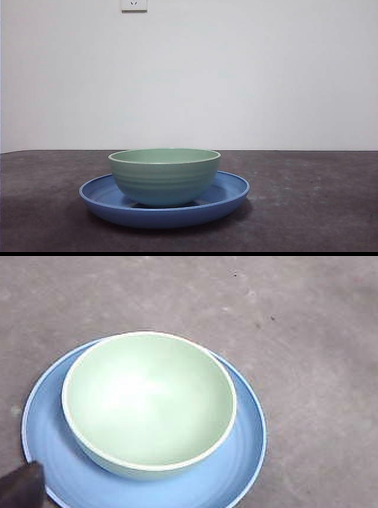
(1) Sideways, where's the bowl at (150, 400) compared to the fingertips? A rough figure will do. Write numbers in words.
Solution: Three inches left.
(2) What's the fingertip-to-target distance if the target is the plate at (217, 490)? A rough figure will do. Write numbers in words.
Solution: Twelve inches.
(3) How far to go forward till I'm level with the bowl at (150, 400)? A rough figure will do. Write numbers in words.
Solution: Thirteen inches.
